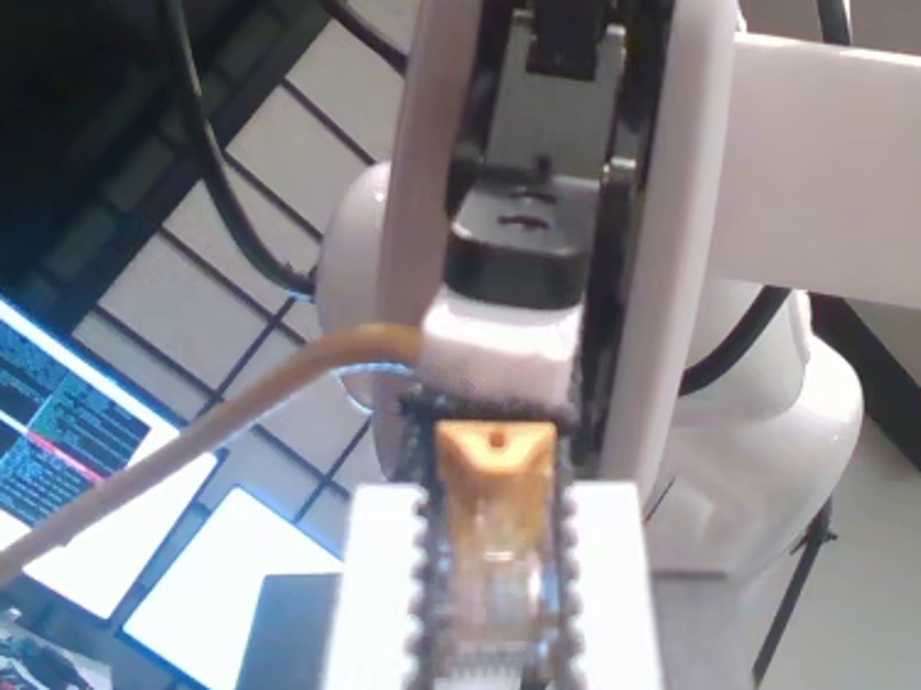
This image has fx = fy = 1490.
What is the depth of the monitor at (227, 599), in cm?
226.3
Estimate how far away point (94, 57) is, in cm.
283.0
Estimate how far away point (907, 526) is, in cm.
331.4
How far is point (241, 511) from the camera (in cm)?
232.8
